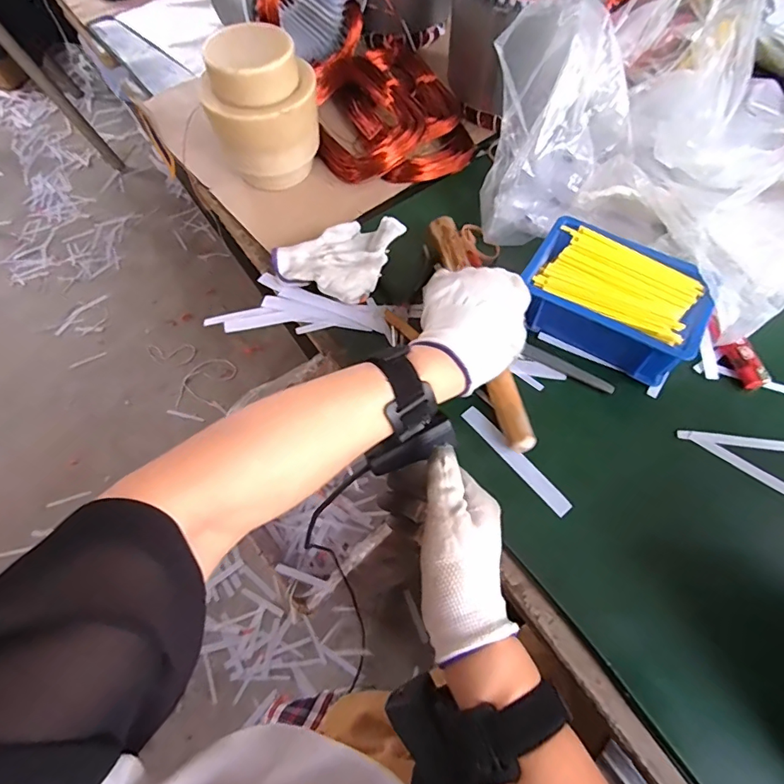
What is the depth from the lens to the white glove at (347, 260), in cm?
45.9
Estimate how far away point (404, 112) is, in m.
0.537
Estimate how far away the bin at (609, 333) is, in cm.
40.4
